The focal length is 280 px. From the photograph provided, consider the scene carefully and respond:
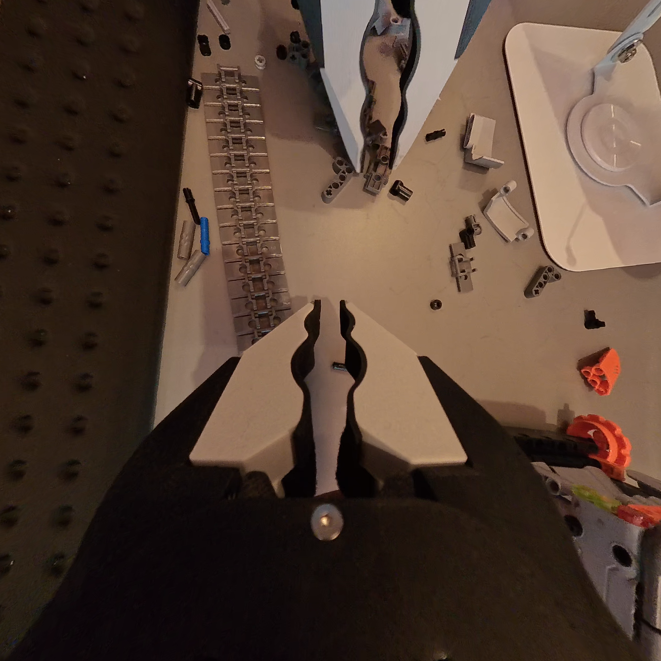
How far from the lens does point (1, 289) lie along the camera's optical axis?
0.14 metres

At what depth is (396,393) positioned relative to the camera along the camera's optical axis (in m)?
0.08

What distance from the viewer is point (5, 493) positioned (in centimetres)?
13.4

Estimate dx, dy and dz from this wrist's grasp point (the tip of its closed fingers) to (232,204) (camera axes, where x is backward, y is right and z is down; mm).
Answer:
(-35, -66, -70)

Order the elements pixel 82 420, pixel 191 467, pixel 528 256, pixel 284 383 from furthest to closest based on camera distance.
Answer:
pixel 528 256 > pixel 82 420 > pixel 284 383 > pixel 191 467

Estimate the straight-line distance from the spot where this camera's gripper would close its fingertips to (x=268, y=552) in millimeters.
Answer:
119

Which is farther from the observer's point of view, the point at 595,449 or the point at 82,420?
the point at 595,449

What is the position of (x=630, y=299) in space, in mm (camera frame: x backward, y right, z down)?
(-244, 265, -27)

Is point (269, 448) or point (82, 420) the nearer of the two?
point (269, 448)

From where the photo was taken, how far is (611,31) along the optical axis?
27.1 centimetres

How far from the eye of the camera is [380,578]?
43mm

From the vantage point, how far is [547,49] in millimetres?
249

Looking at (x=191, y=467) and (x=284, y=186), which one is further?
(x=284, y=186)

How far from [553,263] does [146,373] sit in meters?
0.31

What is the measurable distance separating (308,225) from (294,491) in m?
0.18

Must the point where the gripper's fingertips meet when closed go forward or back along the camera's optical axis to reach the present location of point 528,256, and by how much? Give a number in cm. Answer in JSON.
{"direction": "forward", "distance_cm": 7.6}

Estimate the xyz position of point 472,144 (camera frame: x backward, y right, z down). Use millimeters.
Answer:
(-217, 111, -145)

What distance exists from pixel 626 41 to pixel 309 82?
10.68 inches

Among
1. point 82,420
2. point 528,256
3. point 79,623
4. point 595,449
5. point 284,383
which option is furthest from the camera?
point 528,256

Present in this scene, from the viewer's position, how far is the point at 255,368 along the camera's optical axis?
8.9 centimetres

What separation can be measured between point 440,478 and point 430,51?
188 millimetres

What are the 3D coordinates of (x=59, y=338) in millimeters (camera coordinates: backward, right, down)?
(-144, -141, 4)

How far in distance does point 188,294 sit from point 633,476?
277 mm

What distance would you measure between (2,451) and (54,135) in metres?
0.17

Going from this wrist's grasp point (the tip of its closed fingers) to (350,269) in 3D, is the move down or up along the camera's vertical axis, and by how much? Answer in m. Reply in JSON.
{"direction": "up", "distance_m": 0.029}

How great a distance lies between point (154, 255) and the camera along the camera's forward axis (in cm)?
16.2

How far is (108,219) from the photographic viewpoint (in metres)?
0.15
